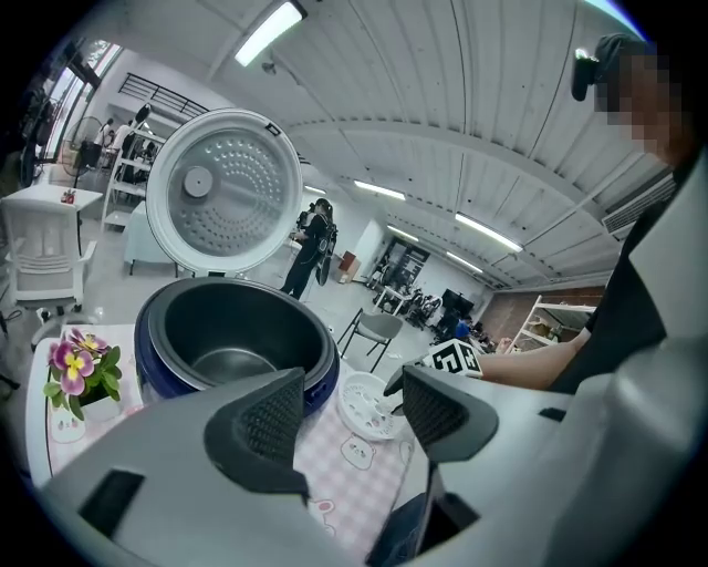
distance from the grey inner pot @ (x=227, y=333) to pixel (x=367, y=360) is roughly 7.3 ft
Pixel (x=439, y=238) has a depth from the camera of 15.2 ft.
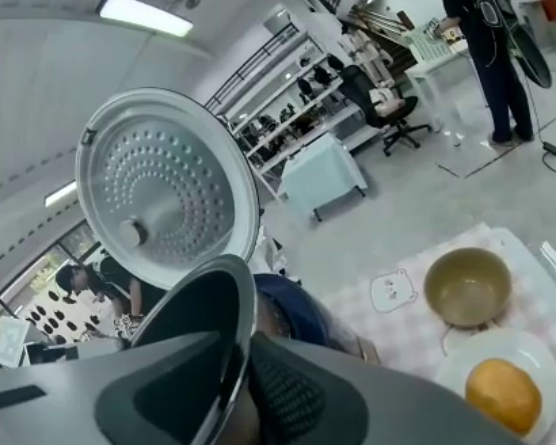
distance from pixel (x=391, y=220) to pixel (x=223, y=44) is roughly 11.7 ft
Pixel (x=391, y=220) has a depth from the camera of 5.3 ft.
